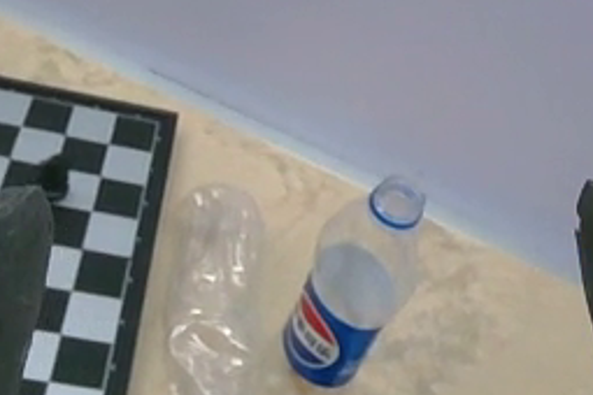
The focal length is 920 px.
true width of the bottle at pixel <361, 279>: 60 mm
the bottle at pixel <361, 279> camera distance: 538 mm
